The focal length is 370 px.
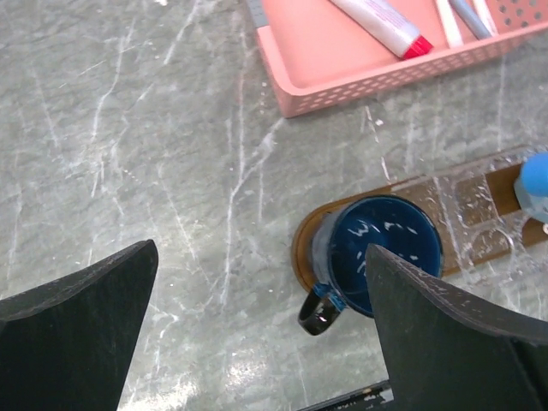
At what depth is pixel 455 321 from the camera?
0.247 ft

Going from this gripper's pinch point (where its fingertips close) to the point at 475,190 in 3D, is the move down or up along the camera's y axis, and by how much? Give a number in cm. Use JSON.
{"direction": "up", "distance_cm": 3.0}

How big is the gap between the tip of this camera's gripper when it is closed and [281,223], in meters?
0.22

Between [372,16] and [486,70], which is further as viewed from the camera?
[486,70]

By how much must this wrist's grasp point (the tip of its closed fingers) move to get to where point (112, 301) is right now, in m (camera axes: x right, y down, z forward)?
(-0.042, 0.010, -0.040)

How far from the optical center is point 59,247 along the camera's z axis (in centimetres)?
34.4

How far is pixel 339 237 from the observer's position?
34.0 centimetres

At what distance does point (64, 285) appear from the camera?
96mm

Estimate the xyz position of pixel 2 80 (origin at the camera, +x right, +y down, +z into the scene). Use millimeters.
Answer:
(-262, -121, 355)

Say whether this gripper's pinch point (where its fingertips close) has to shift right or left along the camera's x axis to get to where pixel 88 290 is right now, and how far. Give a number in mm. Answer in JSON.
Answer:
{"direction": "left", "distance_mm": 42}

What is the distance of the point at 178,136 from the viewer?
1.208 feet

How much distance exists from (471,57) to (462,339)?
379mm

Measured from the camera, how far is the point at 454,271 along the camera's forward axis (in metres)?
0.30

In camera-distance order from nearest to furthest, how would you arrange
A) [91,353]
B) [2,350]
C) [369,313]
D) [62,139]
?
[2,350] < [91,353] < [369,313] < [62,139]

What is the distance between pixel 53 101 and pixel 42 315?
0.35 meters

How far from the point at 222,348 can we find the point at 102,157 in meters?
0.22

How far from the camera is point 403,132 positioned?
396mm

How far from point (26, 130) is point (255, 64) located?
0.23m

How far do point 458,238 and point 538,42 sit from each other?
0.32 m

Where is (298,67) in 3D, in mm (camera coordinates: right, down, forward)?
(26, -145, 388)

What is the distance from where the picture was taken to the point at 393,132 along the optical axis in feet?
1.29

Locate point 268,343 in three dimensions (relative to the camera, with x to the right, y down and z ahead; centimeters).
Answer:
(-0.5, 13.4, 35.7)

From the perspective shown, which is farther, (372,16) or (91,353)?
(372,16)

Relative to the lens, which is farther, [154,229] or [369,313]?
[154,229]

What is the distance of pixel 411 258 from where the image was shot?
29.3cm

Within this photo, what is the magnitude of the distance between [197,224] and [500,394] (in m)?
0.32

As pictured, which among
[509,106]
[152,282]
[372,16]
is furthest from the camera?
[509,106]
